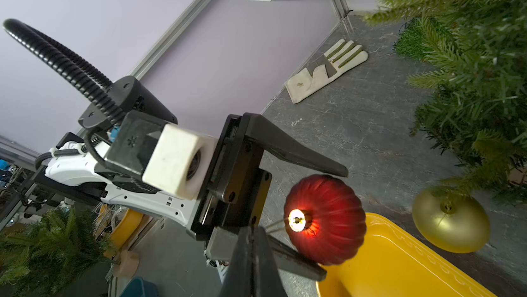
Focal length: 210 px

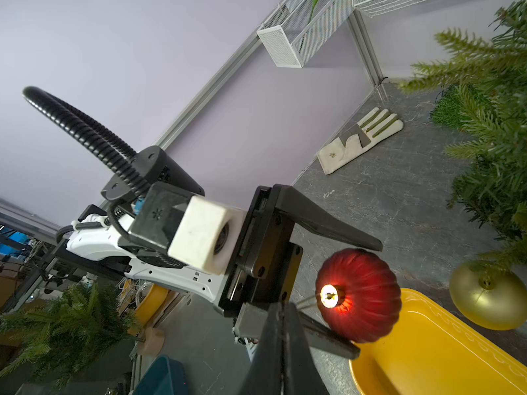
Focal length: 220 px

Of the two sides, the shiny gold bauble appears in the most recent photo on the right.
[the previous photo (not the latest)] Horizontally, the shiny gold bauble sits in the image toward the right.
